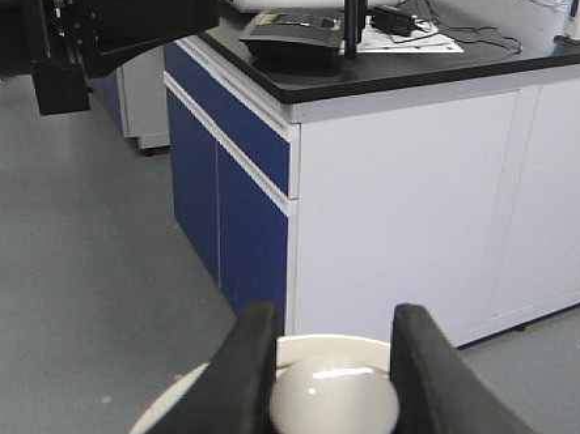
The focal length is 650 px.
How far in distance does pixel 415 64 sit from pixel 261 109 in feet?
0.988

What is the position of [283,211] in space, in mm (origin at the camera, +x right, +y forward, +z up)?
(-13, 1204, 11)

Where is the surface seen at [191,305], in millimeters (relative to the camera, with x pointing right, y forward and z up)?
(-264, 1776, -238)

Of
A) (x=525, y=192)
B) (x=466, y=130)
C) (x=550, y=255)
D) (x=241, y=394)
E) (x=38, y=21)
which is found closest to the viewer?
(x=241, y=394)

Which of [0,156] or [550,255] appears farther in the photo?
[0,156]

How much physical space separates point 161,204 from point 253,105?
1.141 meters

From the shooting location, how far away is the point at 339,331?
1410 mm

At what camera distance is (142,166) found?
2.534 m

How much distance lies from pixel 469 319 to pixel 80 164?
1.624m

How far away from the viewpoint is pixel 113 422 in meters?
1.426

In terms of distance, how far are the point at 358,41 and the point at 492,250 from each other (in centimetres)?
62.9

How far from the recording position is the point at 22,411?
1.449m

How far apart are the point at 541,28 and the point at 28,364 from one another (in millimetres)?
1438

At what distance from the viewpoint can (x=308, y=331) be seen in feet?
4.476

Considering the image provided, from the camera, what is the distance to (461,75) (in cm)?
119.1

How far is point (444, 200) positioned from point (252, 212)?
0.408m

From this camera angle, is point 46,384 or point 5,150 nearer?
point 46,384

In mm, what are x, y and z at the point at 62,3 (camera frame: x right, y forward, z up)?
(-106, 309, 101)

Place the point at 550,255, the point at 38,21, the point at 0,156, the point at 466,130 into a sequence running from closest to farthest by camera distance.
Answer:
the point at 38,21 → the point at 466,130 → the point at 550,255 → the point at 0,156

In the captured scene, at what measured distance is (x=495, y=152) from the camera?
1.356 meters

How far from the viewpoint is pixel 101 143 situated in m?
2.718

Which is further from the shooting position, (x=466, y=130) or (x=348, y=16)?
(x=466, y=130)

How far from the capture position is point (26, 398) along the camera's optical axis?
1.479 metres
